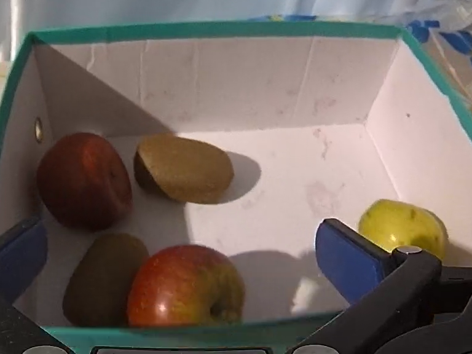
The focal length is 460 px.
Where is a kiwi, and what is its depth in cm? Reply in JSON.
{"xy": [184, 168], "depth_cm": 31.3}
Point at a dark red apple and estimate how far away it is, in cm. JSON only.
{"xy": [85, 180], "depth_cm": 27.4}
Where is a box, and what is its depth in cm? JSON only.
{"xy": [461, 110], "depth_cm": 26.1}
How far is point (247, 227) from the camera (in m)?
0.317
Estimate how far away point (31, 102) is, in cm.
30.4
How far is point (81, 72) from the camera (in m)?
0.324
